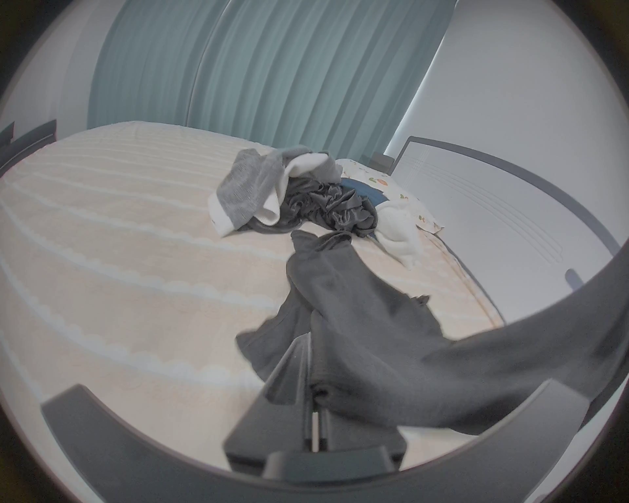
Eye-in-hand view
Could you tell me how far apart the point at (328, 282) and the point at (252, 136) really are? About 1.483 m, straight-line.
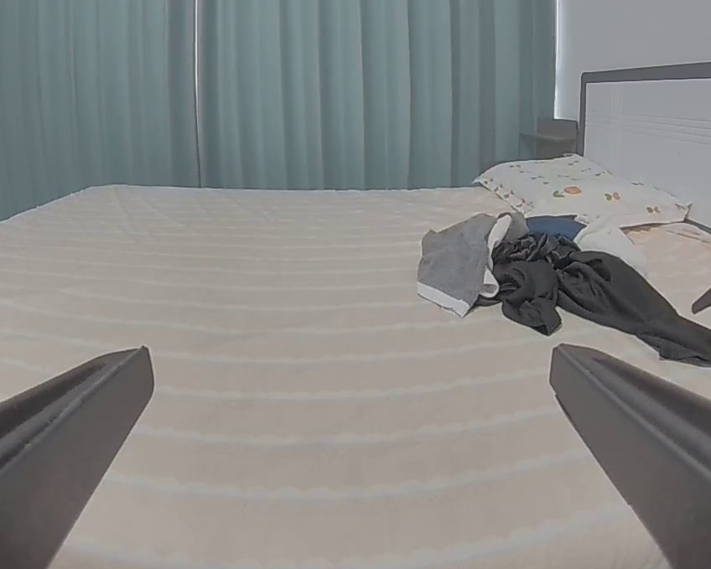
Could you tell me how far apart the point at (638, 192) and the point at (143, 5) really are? About 2.161 m, straight-line.
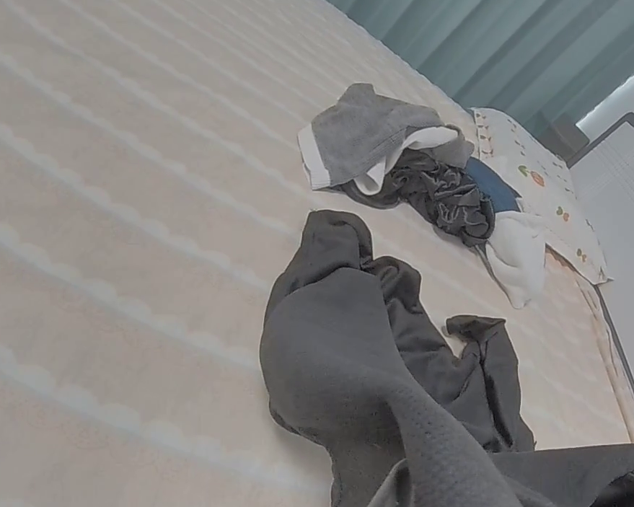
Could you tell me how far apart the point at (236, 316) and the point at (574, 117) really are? About 1.787 m, straight-line.
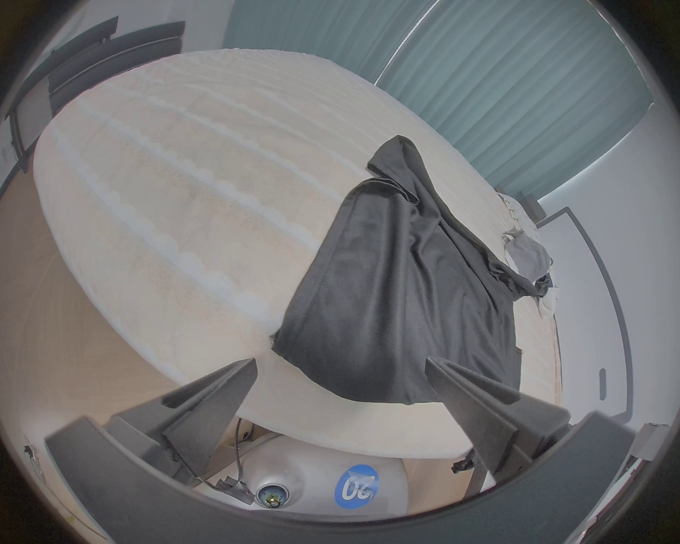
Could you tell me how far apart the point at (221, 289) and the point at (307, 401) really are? About 0.101 m, straight-line.
